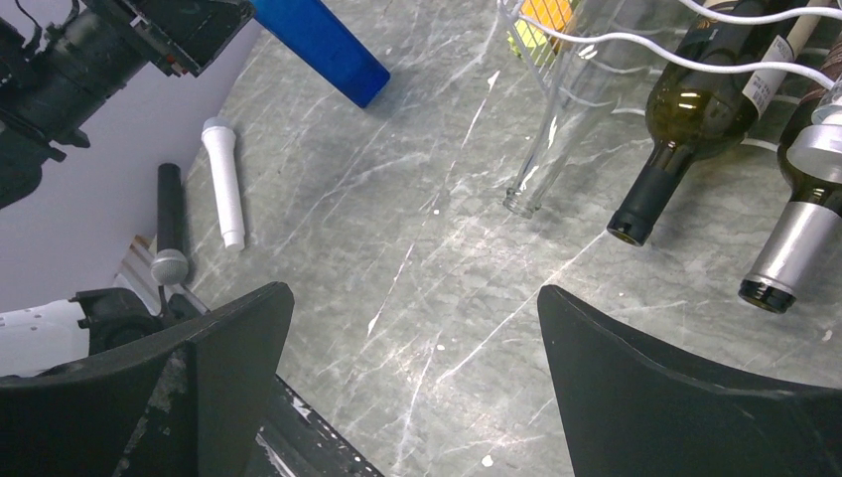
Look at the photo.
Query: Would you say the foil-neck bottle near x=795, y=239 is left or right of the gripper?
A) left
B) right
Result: B) right
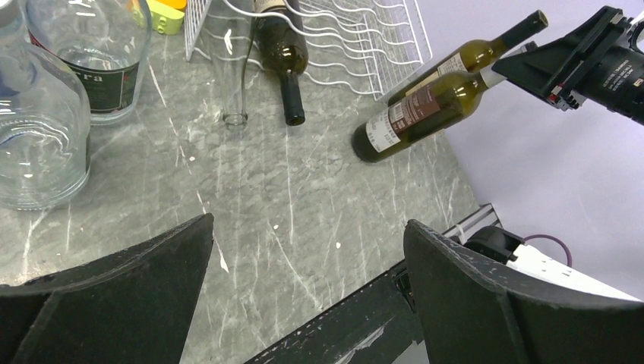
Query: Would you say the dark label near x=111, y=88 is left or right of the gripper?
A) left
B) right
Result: A) left
